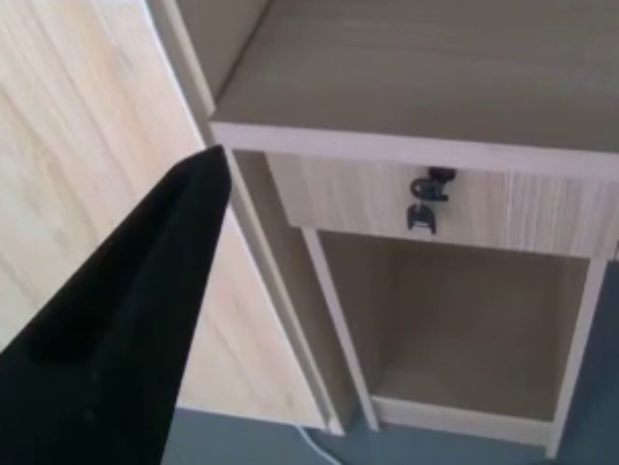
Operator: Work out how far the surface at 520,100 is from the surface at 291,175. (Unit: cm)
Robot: roughly 19.5 centimeters
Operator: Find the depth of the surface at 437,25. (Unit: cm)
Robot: roughly 54.0 centimeters
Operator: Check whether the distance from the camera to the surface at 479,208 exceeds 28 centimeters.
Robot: yes
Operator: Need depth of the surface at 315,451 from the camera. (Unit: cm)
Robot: roughly 105.2 centimeters
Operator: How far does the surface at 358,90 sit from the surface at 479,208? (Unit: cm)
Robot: roughly 13.6 centimeters
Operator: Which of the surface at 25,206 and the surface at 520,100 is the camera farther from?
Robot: the surface at 25,206
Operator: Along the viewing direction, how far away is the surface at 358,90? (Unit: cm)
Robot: roughly 51.1 centimeters
